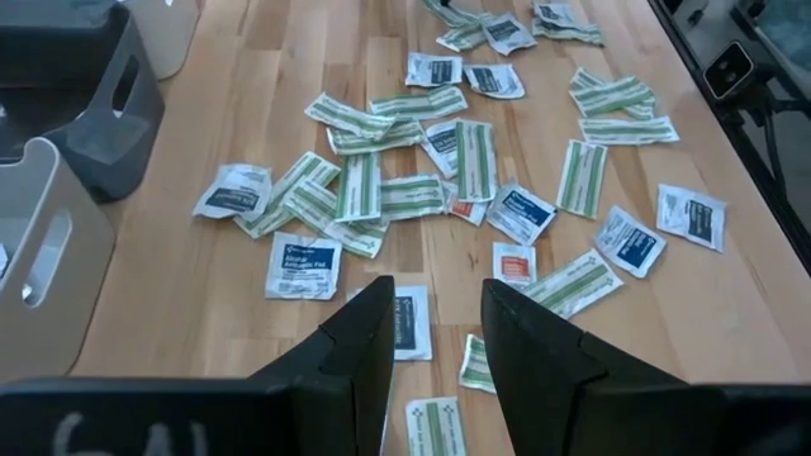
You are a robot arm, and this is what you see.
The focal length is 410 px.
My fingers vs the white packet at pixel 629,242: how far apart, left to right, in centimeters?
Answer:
Looks like 16.7 centimeters right.
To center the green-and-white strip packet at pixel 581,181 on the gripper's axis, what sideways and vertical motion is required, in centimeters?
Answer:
Move the gripper 14.0 centimeters right and 2.6 centimeters down.
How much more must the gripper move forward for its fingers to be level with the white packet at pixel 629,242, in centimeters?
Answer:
21.0 centimeters forward.
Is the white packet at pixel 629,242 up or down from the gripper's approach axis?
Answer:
In the tool frame, the vertical direction toward the white packet at pixel 629,242 is down.
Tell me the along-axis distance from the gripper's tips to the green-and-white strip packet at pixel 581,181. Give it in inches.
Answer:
It's 10.0 inches.
